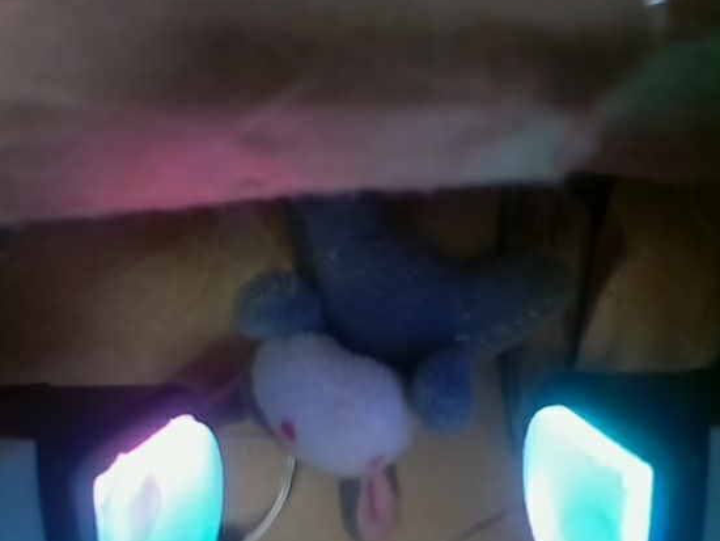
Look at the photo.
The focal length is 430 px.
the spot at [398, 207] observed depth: 10 centimeters
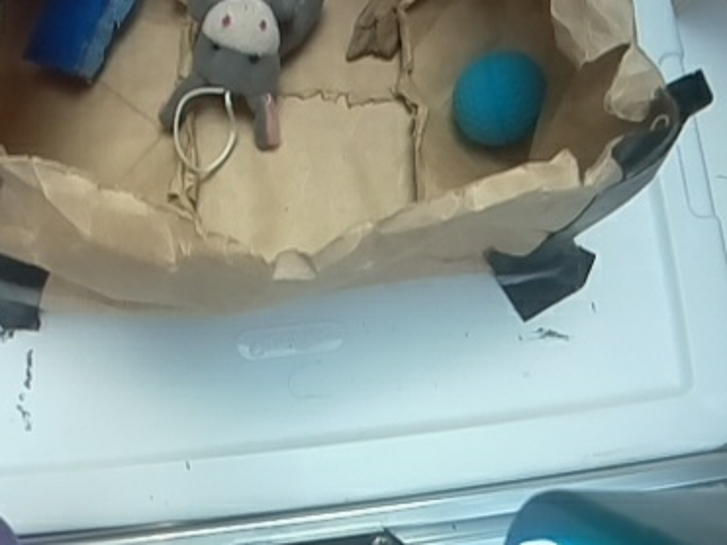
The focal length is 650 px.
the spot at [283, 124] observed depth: 31 centimeters
